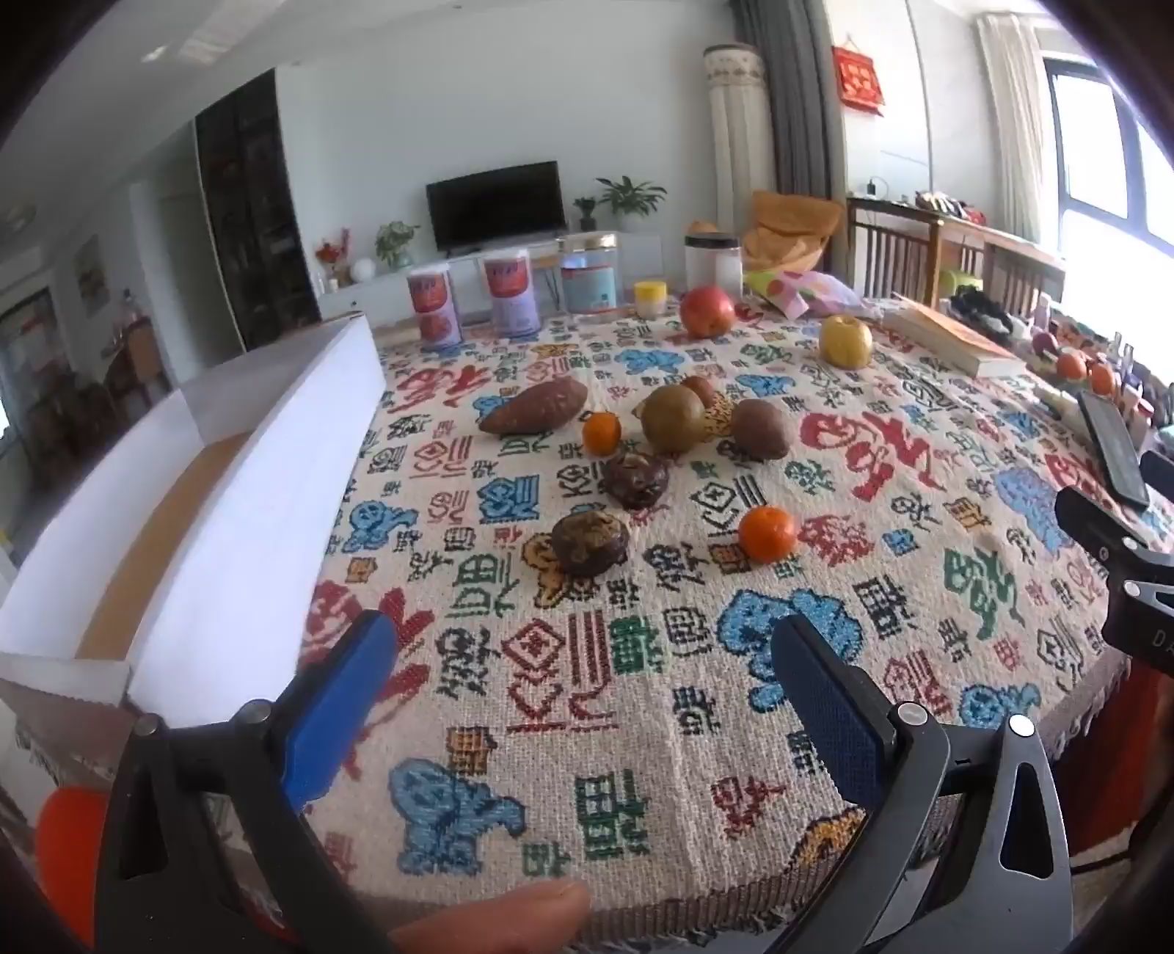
Is the green-brown round fruit at (674,412) small enough across to fit a 7 centimetres opening? (Y/N)
Y
Guess how far the white box at (234,492) is from the lens.
Approx. 18.5 centimetres
Who's farther from the camera here, the yellow apple at (845,339) or the green-brown round fruit at (674,412)?
The yellow apple
How far do you reckon the white box at (234,492) is from the smaller tangerine at (768,534)?
Approx. 28.3 centimetres
I need to know which is nearer the camera, the red apple at (706,310) or the smaller tangerine at (768,534).
The smaller tangerine
